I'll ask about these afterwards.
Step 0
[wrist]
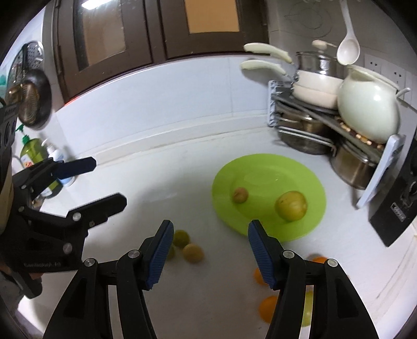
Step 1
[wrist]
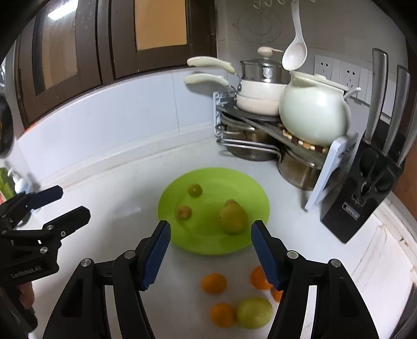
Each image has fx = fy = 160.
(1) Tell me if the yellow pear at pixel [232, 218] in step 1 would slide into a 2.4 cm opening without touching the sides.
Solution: No
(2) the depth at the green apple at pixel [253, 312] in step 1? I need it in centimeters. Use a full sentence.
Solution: Relative to the camera, the green apple at pixel [253, 312] in step 1 sits at a depth of 13.8 cm.
